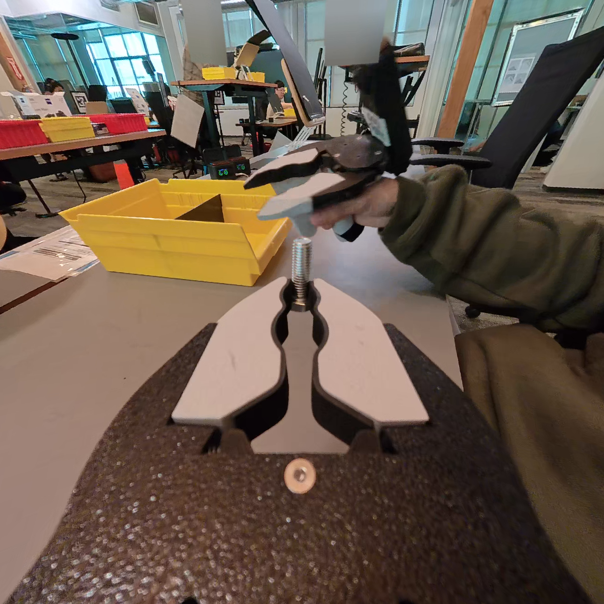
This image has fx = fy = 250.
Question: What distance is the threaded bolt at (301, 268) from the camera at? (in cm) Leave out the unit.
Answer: 12.6

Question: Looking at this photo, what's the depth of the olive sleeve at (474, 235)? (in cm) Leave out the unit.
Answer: 28.3

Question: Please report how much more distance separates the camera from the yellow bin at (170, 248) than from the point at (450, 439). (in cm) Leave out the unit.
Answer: 30.7

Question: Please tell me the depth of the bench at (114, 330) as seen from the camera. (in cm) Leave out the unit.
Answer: 31.9

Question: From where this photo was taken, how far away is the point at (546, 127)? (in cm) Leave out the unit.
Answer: 76.9

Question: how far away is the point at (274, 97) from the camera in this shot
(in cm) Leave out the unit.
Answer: 389.5

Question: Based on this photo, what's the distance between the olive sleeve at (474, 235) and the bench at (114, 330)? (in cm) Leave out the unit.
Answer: 44.3

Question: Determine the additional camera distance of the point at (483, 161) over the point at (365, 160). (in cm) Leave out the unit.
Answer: 52.9

